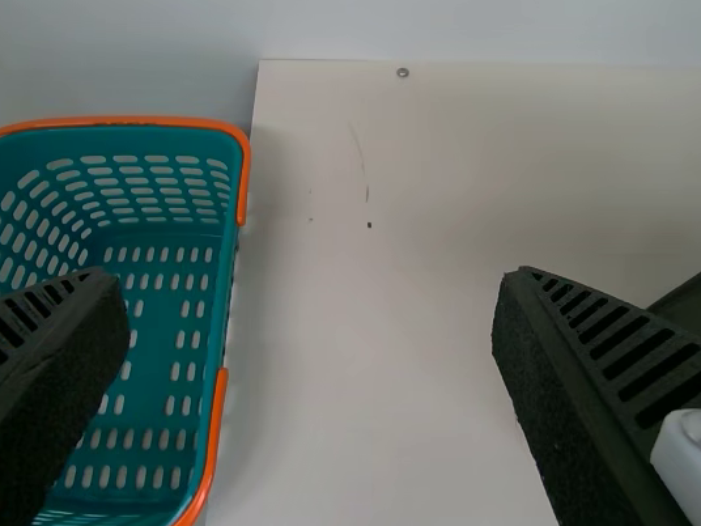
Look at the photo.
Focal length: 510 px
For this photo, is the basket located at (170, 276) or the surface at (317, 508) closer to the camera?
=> surface at (317, 508)
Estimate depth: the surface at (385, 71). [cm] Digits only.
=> 58.9
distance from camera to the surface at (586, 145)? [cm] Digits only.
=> 54.8
